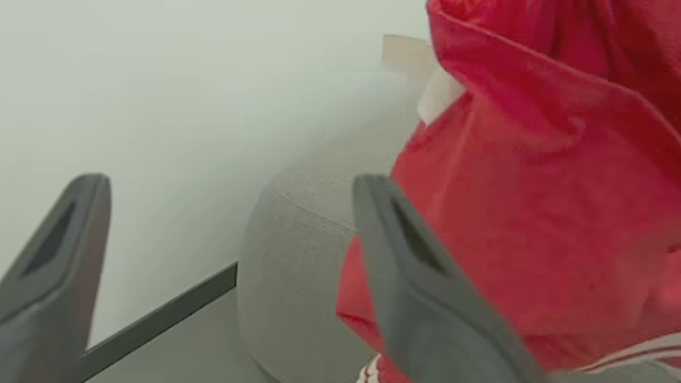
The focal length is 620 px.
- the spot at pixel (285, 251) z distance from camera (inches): 28.4
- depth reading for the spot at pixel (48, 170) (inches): 29.6
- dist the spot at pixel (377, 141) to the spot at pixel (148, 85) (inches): 12.9
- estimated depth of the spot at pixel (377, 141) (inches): 30.8
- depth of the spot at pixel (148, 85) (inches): 32.5
